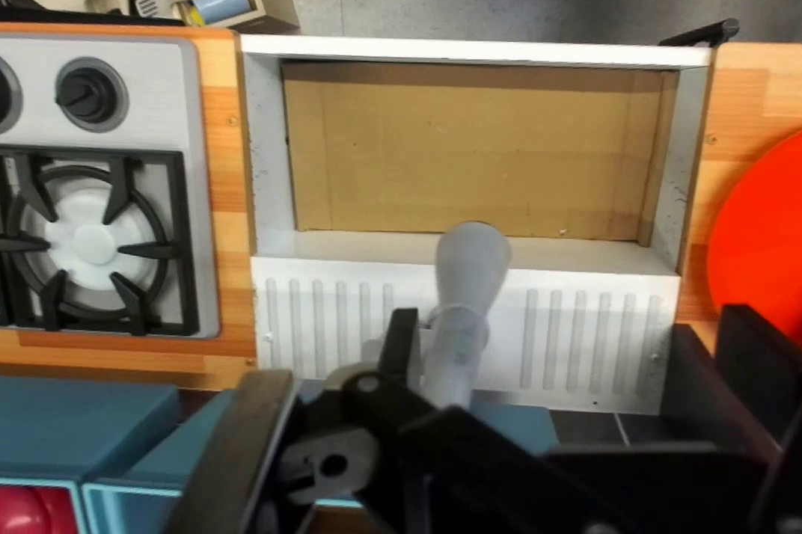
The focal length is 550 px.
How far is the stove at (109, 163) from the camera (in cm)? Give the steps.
True size: about 21.0 cm
Opposite edges: (109, 38), (109, 333)
Size in the image = 333 - 38 = 295 px
Distance from the camera = focal length * true size / size in the image = 550 * 21.0 / 295 = 39.2 cm
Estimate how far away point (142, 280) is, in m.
0.406
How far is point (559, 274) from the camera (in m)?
0.412
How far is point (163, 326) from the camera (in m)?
0.419
